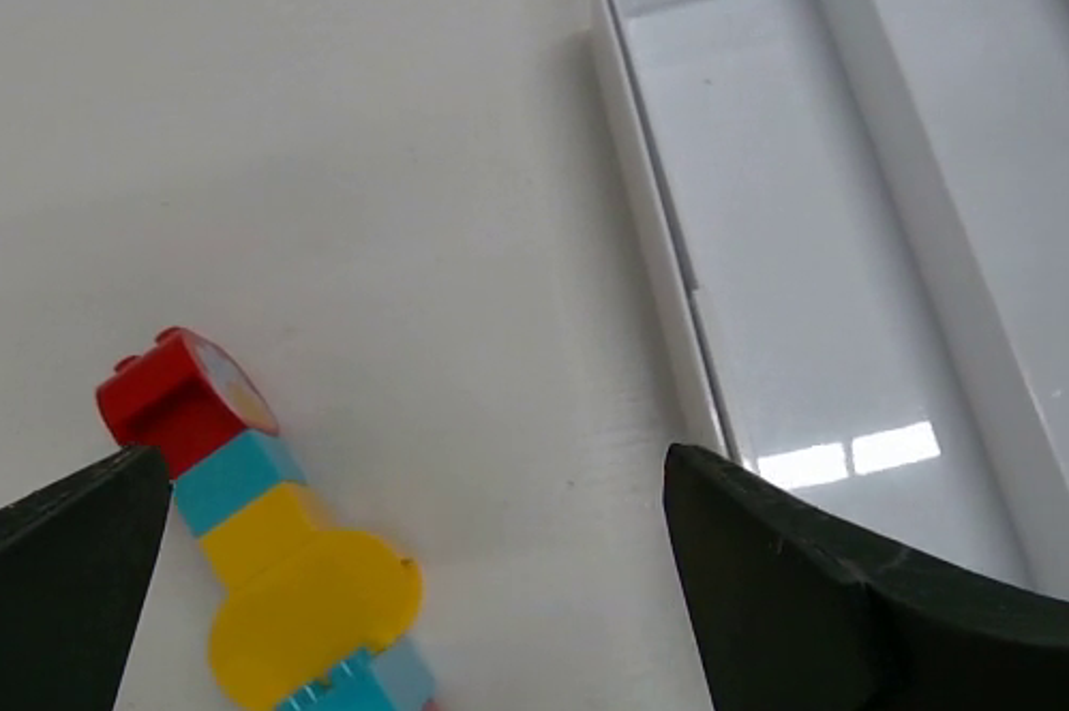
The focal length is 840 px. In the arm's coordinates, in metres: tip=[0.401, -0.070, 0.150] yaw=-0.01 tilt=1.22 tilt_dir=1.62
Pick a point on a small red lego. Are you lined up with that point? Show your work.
Small red lego: at (181, 397)
Going straight down, the gripper lands at: (490, 550)
Gap right in the image ≈ -0.084 m
Gap up in the image ≈ 0.040 m
Image right, in the arm's axes = (cos(yaw), sin(yaw)) = (cos(-0.01), sin(-0.01)) = (1.000, -0.010)
Image up, in the arm's axes = (-sin(yaw), cos(yaw)) = (0.010, 1.000)
Move = gap right × image right + gap up × image up = -0.084 × (1.000, -0.010) + 0.040 × (0.010, 1.000) = (-0.084, 0.041) m
New position = tip + move = (0.401, -0.070) + (-0.084, 0.041) = (0.317, -0.029) m
Distance to move = √((-0.084)² + 0.041²) = 0.093 m
Lined up (within 0.02 m)? 0.093 ≥ 0.02, so no
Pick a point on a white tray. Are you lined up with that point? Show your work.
White tray: at (860, 76)
Going straight down, the gripper lands at: (490, 550)
Gap right in the image ≈ 0.132 m
Gap up in the image ≈ 0.155 m
Image right, in the arm's axes = (cos(yaw), sin(yaw)) = (cos(-0.01), sin(-0.01)) = (1.000, -0.010)
Image up, in the arm's axes = (-sin(yaw), cos(yaw)) = (0.010, 1.000)
Move = gap right × image right + gap up × image up = 0.132 × (1.000, -0.010) + 0.155 × (0.010, 1.000) = (0.134, 0.154) m
New position = tip + move = (0.401, -0.070) + (0.134, 0.154) = (0.535, 0.084) m
Distance to move = √(0.134² + 0.154²) = 0.204 m
Lined up (within 0.02 m)? 0.204 ≥ 0.02, so no
